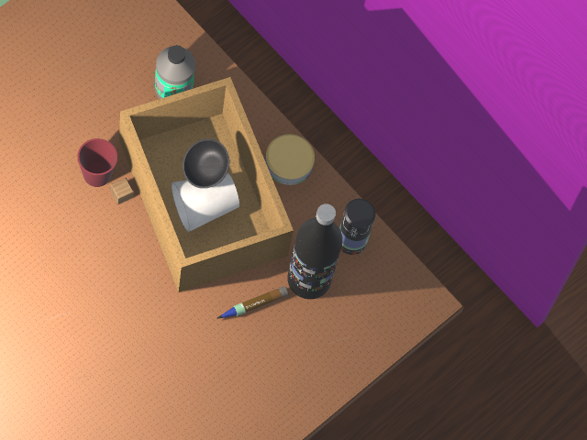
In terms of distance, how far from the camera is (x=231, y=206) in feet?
13.046

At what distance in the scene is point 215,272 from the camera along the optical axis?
12.963 feet

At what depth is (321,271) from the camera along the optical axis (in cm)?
386.5

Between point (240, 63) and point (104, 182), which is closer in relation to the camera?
point (104, 182)

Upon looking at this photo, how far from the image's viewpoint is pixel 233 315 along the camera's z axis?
3954 millimetres

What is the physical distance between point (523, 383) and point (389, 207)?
1.520 feet

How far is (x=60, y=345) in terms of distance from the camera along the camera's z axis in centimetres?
391.9

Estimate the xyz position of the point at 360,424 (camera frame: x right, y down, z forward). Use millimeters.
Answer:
(135, 411, 4679)

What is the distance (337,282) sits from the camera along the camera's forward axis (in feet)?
13.131

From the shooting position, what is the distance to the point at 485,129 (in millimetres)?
4375

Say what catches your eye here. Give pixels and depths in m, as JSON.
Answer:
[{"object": "cup", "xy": [97, 161], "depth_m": 4.043}]

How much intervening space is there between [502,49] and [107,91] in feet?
2.289

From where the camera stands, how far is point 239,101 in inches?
156.80

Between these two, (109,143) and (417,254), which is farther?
(417,254)

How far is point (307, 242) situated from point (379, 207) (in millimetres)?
1074

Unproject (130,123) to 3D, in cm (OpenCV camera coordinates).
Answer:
(-27.6, -16.4, 395.0)

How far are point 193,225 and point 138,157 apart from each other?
14.8cm
